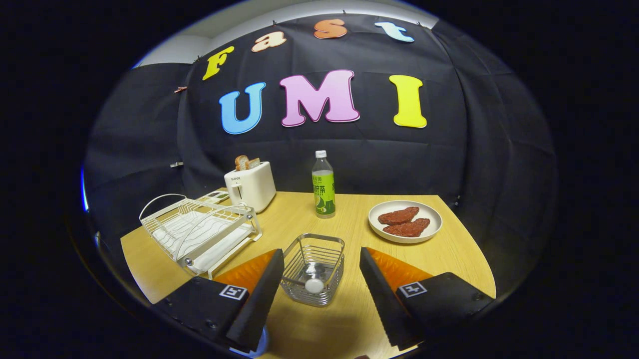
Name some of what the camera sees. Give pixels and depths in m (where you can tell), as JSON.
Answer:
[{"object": "white spoon", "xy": [314, 284]}, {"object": "green-labelled bottle", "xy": [323, 187], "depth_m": 0.443}, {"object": "white plate", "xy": [399, 237], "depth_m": 0.300}, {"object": "square wire basket", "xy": [313, 249]}, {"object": "white wire dish rack", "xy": [199, 229]}, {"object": "white toaster", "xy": [251, 187], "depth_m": 0.489}]

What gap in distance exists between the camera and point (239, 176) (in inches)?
18.48

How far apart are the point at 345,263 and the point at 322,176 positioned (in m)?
0.257

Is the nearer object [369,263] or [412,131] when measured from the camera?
[369,263]

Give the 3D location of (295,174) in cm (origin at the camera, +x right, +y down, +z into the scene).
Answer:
(-13.8, -6.5, 75.9)

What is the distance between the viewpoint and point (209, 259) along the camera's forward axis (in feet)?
0.897

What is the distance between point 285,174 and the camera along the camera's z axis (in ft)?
2.523

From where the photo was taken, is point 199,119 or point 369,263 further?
point 199,119

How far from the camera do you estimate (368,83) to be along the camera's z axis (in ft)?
1.836

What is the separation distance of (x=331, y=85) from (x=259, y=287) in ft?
2.558

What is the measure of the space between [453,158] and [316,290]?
0.829 metres

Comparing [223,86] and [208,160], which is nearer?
[223,86]

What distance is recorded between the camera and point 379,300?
3.03 inches

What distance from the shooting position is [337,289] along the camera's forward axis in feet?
0.718

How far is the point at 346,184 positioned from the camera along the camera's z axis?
2.405ft

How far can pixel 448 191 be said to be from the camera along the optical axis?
66.3 cm

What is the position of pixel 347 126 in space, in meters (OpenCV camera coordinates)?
(0.097, -0.291, 0.644)

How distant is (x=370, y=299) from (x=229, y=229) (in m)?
0.318
